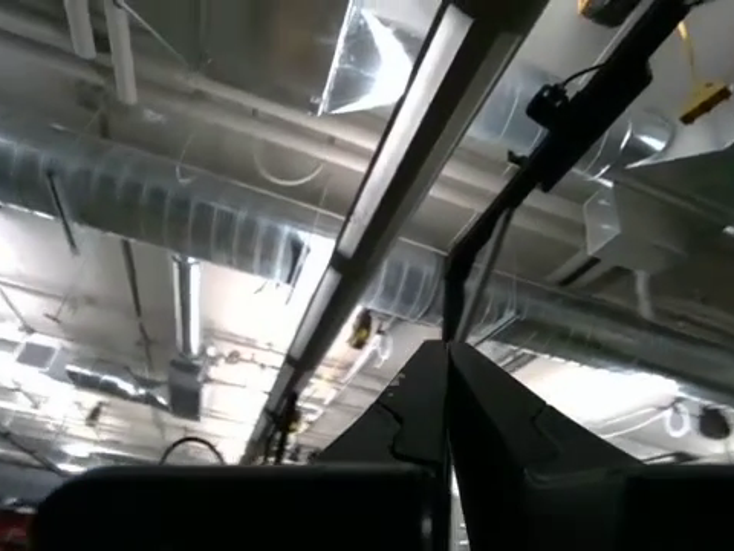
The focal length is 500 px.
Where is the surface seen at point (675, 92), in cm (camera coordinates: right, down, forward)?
(104.1, -61.8, 158.4)

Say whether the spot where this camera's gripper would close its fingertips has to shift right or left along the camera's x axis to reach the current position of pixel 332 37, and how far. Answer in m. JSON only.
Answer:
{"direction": "left", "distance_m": 0.122}

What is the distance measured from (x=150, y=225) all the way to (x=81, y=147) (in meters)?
0.45

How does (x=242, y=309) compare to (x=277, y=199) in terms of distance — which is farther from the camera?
(x=242, y=309)

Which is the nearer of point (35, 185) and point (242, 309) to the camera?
point (35, 185)

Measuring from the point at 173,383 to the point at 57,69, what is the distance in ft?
9.96

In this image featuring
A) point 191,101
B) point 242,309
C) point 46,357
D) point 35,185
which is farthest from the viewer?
point 46,357

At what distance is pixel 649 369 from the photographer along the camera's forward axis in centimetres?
299.2

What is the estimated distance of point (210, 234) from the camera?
8.360 ft

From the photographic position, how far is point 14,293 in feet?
12.93

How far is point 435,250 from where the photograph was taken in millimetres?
2631

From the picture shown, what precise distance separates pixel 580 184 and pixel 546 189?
1.64 m

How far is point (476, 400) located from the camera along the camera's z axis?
7.6 centimetres

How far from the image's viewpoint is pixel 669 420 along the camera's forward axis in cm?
375.3

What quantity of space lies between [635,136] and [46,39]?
7.755 feet

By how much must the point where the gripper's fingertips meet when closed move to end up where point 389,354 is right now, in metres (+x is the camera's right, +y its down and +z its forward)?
(0.158, 0.585, 3.699)

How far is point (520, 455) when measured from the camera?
0.194 feet

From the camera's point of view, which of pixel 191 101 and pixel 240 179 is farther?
pixel 240 179

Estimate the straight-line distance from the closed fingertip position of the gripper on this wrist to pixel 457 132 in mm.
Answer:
1185

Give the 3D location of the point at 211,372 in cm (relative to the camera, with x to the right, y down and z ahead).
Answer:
(-136.1, 86.1, 449.7)

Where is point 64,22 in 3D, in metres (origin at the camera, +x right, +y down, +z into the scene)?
(-1.207, -1.017, 2.089)

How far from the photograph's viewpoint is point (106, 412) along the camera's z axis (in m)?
5.00

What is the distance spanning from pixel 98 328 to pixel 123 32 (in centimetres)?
297.8

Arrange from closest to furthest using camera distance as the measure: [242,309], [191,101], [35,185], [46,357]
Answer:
[191,101] < [35,185] < [242,309] < [46,357]

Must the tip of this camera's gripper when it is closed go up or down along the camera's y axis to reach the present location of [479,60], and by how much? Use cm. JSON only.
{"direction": "up", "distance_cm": 45.4}

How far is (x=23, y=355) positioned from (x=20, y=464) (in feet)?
4.47

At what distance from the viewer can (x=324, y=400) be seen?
4619 millimetres
